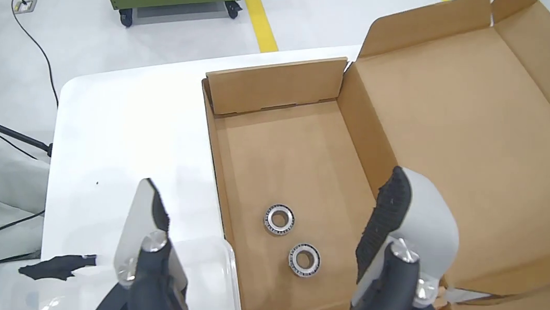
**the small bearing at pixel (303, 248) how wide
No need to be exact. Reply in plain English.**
Maybe 0.04 m.

